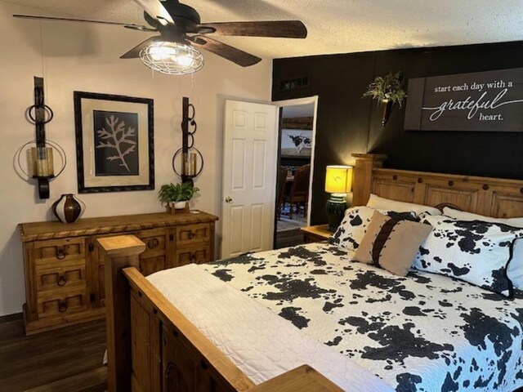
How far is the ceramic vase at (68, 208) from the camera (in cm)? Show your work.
Opposite edges: (78, 198), (58, 220)
Real span ≈ 25.7 cm
Span in pixels = sqrt((78 - 58)^2 + (220 - 198)^2) = 30 px
Focal length ≈ 370 px
Depth = focal length * real span / span in pixels = 370 * 25.7 / 30 = 317.0 cm
